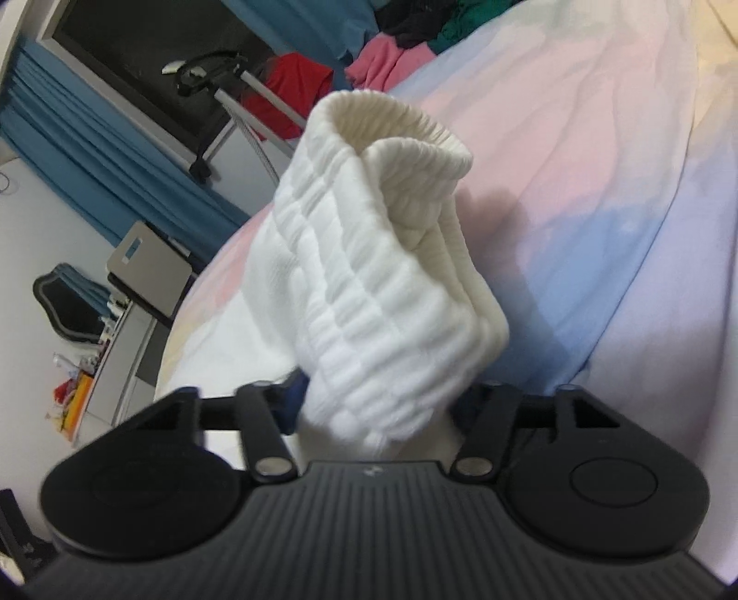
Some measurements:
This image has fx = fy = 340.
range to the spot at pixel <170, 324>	125 cm.
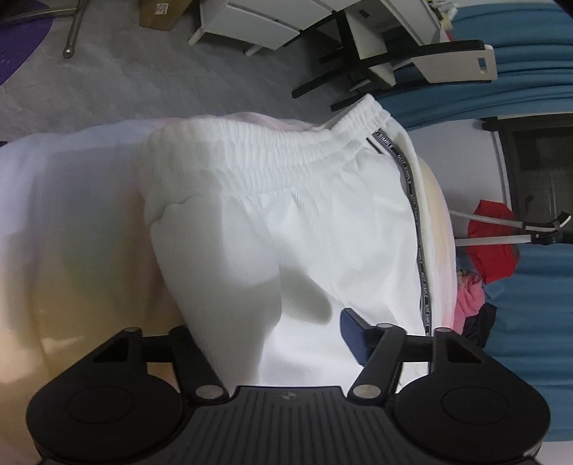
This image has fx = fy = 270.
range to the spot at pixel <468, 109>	123 cm.
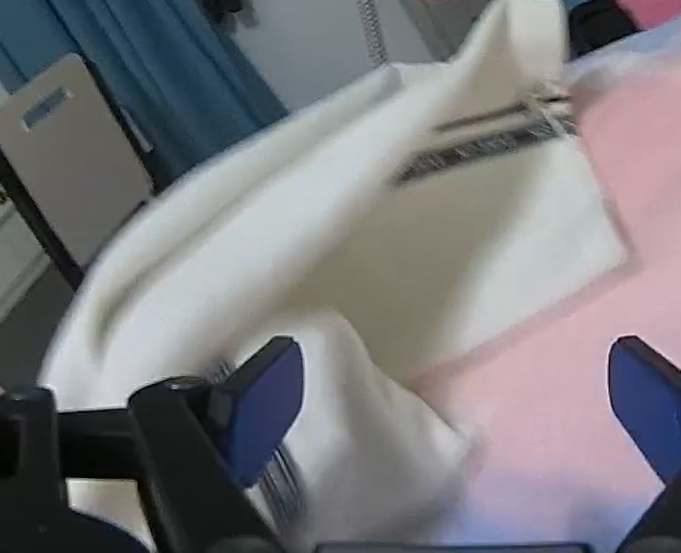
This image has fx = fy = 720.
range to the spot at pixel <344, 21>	177 cm.
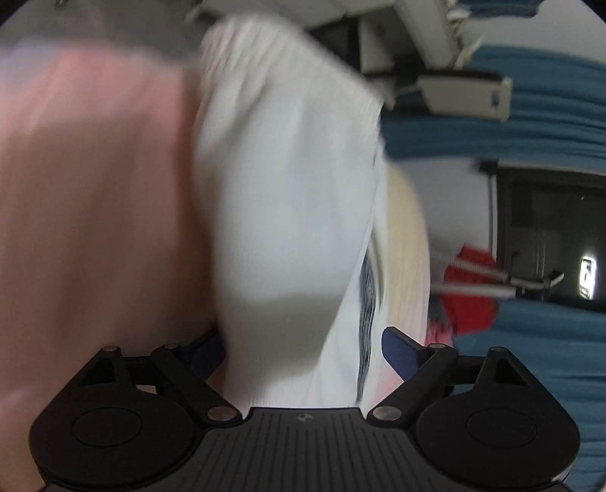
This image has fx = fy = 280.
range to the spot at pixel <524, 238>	136 cm.
